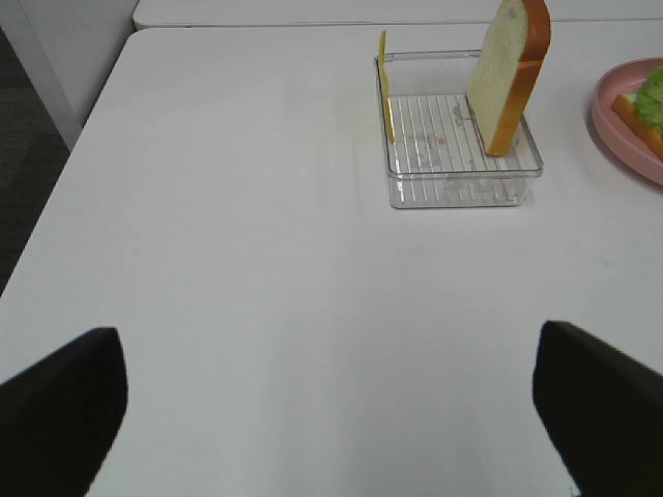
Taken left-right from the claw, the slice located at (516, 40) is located 7 inches right.
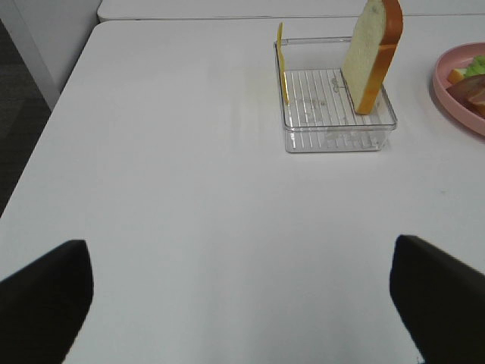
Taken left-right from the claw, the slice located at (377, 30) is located 7 inches right.
